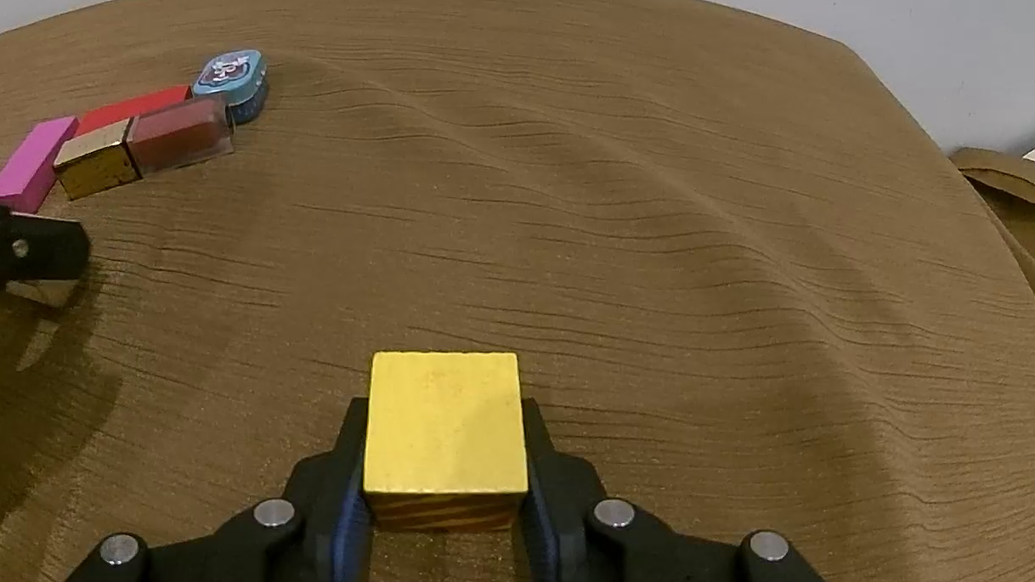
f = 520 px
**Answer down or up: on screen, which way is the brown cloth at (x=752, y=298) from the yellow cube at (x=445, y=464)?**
up

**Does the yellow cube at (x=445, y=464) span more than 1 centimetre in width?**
yep

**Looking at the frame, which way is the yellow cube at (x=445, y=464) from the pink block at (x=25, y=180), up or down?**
down

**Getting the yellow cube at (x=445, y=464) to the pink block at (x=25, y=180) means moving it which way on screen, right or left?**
left

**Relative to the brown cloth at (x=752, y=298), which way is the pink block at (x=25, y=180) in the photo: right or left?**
left

